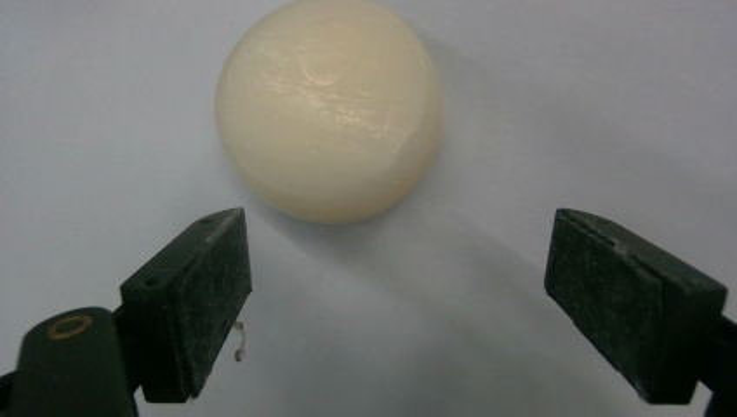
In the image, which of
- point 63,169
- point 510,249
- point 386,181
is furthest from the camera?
point 63,169

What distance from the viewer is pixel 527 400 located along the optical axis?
11.4 cm

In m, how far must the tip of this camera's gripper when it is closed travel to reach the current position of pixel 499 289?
0.04

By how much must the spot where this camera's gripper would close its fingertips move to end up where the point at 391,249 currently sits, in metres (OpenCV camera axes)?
(-0.001, 0.007, 0.013)

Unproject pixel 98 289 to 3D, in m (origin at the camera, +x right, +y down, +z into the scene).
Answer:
(-0.097, 0.029, 0.134)

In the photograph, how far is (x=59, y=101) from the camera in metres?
0.15

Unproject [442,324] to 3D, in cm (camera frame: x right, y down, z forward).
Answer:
(2.4, 3.7, 12.0)

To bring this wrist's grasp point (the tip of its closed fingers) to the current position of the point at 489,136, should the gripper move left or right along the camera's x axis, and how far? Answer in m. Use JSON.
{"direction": "right", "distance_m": 0.032}

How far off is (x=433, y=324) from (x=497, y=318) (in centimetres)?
2.0

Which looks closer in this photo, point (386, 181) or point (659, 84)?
point (386, 181)

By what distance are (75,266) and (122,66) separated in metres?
0.08

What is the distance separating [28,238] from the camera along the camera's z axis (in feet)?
0.46

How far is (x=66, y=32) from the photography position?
15.5cm

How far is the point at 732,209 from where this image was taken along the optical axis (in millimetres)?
116

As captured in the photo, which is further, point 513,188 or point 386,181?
point 513,188

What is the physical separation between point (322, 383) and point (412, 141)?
3.20 inches

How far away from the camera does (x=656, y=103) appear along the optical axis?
124 mm

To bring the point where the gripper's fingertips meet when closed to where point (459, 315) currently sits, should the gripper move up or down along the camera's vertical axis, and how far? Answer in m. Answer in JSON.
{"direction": "down", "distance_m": 0.028}

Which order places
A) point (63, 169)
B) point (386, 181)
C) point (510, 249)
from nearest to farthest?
point (386, 181) < point (510, 249) < point (63, 169)

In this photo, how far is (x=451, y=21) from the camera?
0.14m

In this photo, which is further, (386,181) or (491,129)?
(491,129)

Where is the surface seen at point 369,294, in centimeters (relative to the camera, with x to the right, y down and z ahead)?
(0.0, 2.8, 12.4)

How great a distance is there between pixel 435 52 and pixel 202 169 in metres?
0.09

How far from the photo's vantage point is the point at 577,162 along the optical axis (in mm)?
123

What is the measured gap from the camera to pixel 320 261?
5.01 inches

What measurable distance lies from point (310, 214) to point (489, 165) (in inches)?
2.46

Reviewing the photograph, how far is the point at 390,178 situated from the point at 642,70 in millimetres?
98
